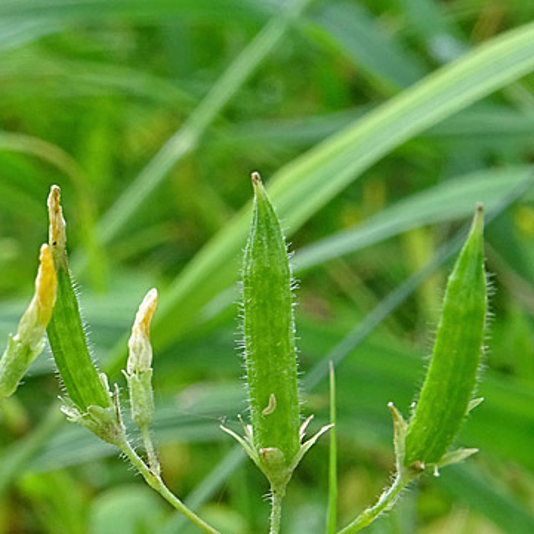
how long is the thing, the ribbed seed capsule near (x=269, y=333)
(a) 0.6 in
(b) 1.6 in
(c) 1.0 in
a
